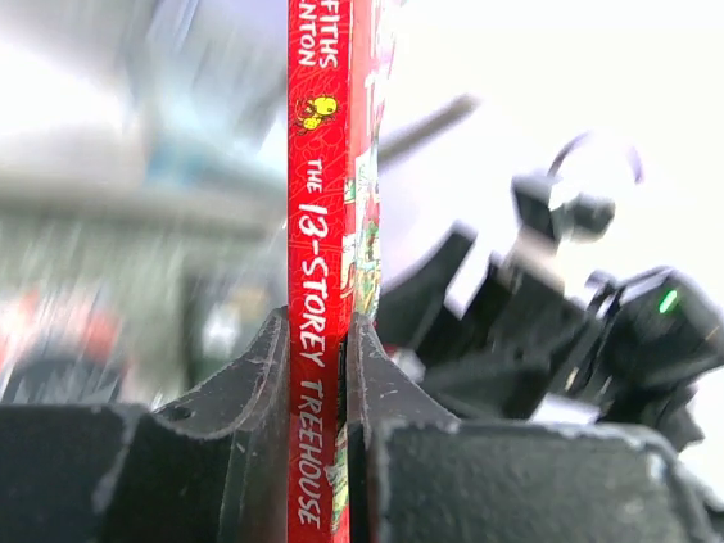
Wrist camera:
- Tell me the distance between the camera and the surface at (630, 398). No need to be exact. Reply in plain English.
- Somewhere near 36 cm.
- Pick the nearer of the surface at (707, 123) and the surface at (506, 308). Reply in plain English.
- Going with the surface at (506, 308).
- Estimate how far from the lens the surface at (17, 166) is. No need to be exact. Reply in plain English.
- It's about 36 cm away.
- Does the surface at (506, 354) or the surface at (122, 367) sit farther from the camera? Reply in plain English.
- Looks like the surface at (122, 367).
